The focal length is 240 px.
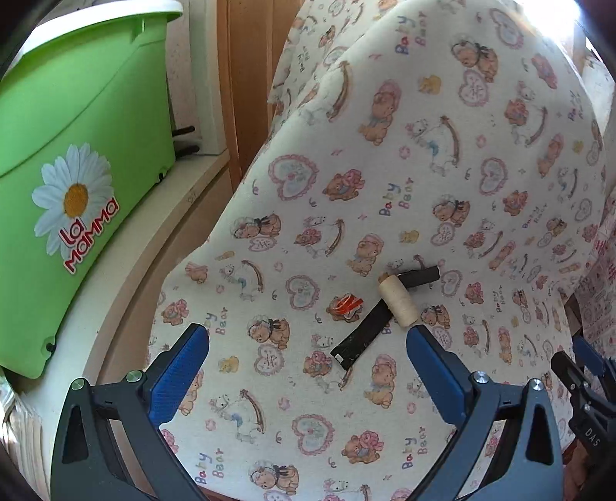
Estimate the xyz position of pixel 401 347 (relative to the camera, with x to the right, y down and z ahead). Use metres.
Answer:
(0.087, 0.083, 0.194)

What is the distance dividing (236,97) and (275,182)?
1.423 feet

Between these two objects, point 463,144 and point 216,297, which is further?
point 216,297

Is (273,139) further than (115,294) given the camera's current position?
No

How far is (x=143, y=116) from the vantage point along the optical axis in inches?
7.91

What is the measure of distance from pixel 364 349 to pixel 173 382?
16.3cm

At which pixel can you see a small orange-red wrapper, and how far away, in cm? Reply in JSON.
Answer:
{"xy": [345, 303], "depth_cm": 19.9}

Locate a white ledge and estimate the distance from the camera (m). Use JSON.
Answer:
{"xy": [127, 247], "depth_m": 0.220}

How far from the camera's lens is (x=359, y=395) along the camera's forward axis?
0.167 metres

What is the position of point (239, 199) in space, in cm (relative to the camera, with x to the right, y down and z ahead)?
(-4.6, -3.9, 15.5)

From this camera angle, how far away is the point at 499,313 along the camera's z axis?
0.215 meters

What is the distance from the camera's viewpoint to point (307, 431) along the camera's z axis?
148mm

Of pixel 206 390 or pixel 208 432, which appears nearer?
pixel 208 432

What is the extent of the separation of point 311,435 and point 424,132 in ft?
0.788

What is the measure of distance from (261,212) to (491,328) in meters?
0.275

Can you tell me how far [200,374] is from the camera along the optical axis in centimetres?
16.9

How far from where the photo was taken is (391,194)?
17.6 centimetres

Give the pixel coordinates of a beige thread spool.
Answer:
(399, 303)

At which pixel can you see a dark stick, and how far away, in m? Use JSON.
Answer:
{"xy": [422, 276], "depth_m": 0.217}

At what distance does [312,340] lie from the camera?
7.78 inches

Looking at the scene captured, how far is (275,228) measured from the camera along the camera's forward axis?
183 millimetres

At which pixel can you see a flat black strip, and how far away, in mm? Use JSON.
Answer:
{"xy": [364, 333], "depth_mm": 196}
